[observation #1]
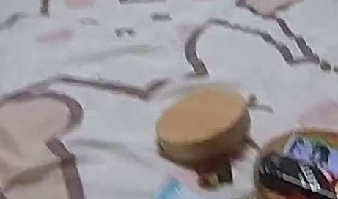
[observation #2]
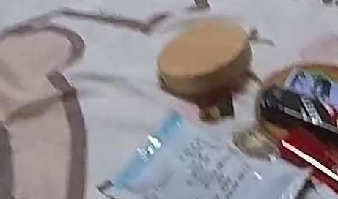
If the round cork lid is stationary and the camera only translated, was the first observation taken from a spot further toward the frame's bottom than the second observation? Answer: no
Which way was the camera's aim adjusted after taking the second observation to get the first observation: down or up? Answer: up
